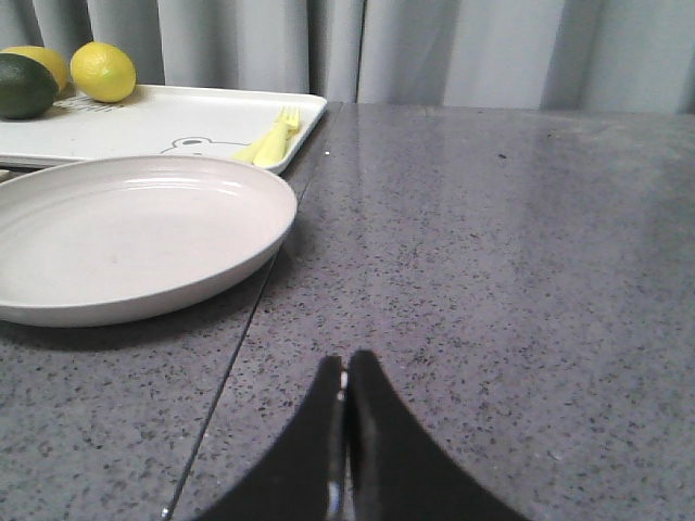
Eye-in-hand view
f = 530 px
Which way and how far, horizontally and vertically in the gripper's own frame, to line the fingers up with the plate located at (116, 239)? You'd move 14.2 cm to the left and 3.9 cm down.
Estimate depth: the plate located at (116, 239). The depth is 32.9 cm.
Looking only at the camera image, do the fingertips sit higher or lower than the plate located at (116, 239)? The fingertips are lower in the camera image.
